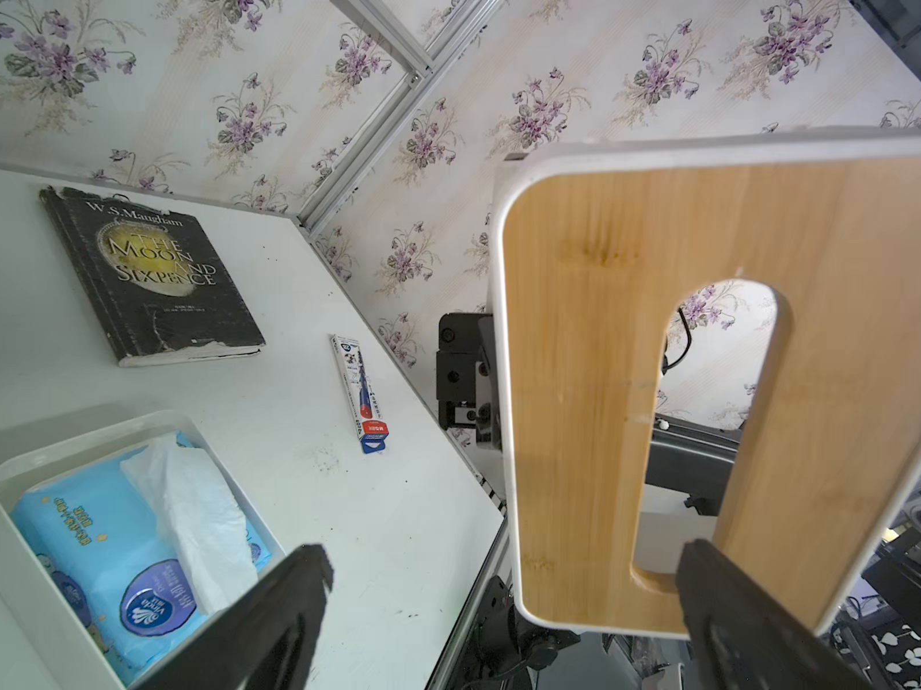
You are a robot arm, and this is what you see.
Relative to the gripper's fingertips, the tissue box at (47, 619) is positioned 29.3 cm left, 17.2 cm down and 8.2 cm forward.
